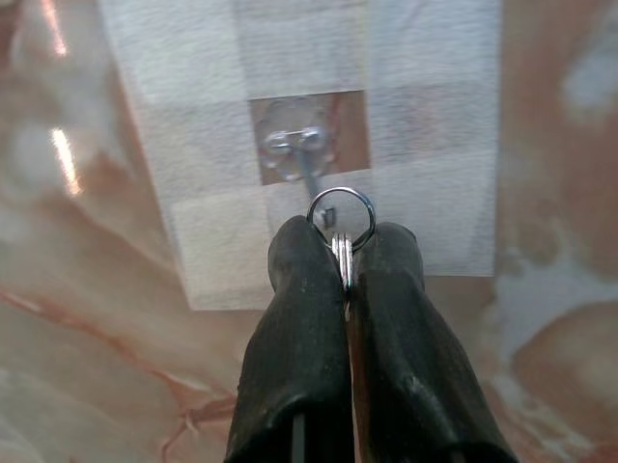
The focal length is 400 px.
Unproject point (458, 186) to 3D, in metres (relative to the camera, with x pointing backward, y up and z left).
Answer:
(-0.110, 0.012, -0.039)

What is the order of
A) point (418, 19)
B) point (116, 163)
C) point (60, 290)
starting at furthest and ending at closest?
point (60, 290)
point (116, 163)
point (418, 19)

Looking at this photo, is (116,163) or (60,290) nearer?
(116,163)

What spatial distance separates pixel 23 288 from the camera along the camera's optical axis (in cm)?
13.9

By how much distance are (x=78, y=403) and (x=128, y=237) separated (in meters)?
0.091

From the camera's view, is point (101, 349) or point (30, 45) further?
point (101, 349)

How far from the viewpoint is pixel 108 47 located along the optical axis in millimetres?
101

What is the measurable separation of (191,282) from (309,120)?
0.067 meters

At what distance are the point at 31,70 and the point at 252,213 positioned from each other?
0.234ft

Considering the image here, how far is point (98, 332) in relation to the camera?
0.478 ft

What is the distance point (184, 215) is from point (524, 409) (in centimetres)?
14.1

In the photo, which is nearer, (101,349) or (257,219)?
(257,219)

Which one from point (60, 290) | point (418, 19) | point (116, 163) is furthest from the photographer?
point (60, 290)

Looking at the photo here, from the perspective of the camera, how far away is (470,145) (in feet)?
0.345

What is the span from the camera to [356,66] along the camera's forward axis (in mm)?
99

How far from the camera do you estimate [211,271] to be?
0.128m

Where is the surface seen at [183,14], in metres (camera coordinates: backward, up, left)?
(-0.096, 0.053, 0.033)

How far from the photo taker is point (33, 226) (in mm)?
127

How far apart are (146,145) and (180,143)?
1.0cm

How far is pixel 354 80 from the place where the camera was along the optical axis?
0.329 ft

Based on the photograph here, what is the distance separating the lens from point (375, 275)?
8.2cm

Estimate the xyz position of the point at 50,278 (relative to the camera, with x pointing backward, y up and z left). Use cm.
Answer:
(-13.6, -1.8, 9.4)

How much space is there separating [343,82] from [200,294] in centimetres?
8.3
